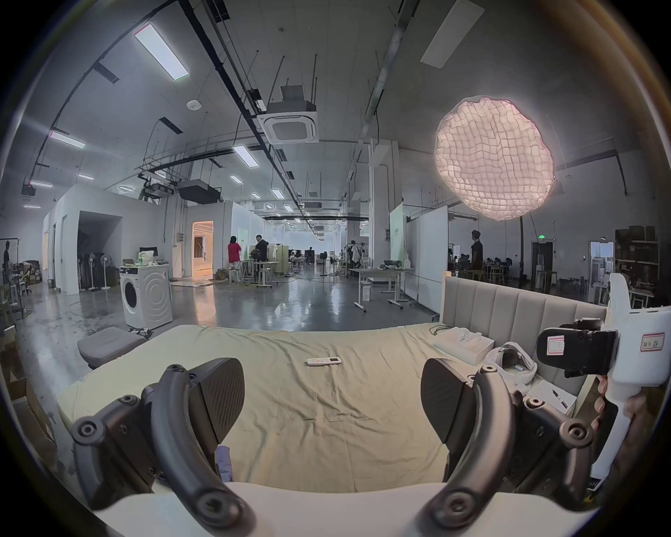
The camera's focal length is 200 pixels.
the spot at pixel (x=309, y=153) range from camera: 670.6 cm.
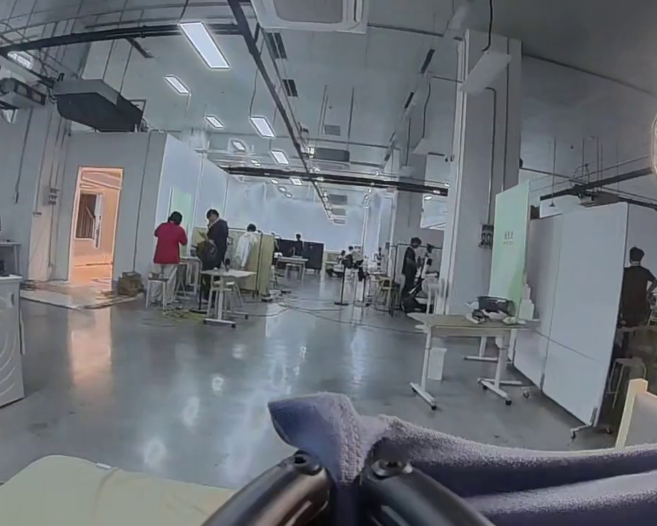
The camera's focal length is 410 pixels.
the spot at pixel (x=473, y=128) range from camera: 605.8 cm.
